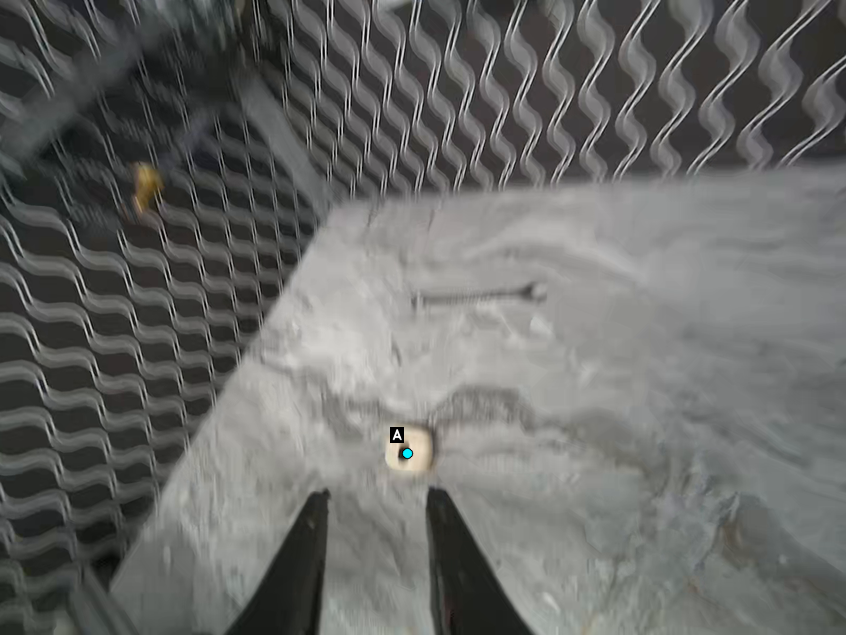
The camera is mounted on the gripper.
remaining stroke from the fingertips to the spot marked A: 220 millimeters
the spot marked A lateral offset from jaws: 37 millimeters to the right
